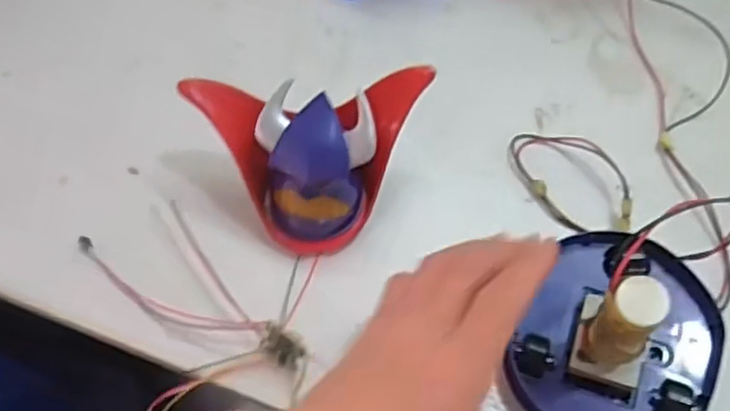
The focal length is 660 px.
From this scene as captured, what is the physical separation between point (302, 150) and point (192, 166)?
9.9cm

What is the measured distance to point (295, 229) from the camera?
1.238ft

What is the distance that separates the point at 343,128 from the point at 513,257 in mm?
113

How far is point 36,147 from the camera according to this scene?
407 millimetres

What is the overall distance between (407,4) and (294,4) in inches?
3.09

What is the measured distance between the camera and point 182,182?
403 millimetres

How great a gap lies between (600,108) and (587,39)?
0.187 ft

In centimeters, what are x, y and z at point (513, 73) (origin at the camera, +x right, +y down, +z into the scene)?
(10.0, -8.9, 43.8)

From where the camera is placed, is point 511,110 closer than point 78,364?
Yes

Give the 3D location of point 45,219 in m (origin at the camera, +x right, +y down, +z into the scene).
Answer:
(-0.182, 0.007, 0.387)

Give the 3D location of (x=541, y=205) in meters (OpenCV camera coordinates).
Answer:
(0.107, 0.000, 0.395)

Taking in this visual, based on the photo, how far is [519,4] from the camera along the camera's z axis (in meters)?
0.47

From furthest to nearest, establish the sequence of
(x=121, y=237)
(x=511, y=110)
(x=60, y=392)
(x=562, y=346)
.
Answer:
1. (x=60, y=392)
2. (x=511, y=110)
3. (x=121, y=237)
4. (x=562, y=346)

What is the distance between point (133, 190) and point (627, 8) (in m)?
0.35

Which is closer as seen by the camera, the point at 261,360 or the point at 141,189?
the point at 261,360

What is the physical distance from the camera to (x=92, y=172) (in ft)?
1.32

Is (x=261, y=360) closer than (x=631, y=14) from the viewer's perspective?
Yes

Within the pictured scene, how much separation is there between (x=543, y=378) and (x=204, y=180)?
225 mm

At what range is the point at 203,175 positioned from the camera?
40.8cm

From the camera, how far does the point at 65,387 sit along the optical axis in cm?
65.6

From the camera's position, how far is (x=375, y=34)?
454 millimetres

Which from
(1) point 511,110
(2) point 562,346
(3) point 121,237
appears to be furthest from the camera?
(1) point 511,110

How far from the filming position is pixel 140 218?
39.1 centimetres
